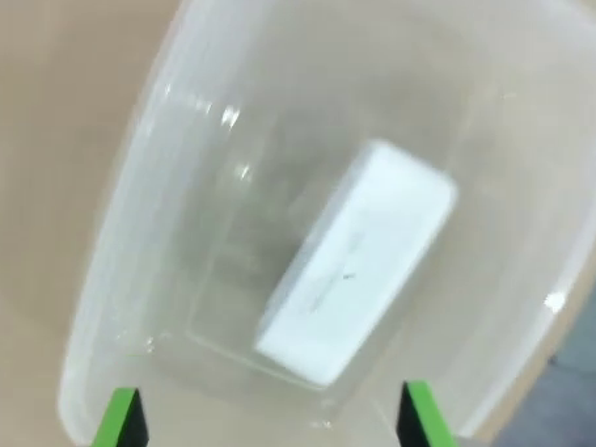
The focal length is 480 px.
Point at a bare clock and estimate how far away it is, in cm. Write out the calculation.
Pixel: (360, 260)
Edges: (288, 370), (418, 158)
Size in pixels = sqrt((418 - 288)^2 + (370 - 158)^2) = 249 px
Physical size ≈ 13.3 cm
Depth = focal length * physical size / size in pixels = 480 * 13.3 / 249 = 25.6 cm
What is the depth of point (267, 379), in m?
0.341
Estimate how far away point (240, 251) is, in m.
0.314
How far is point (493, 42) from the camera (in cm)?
24.6
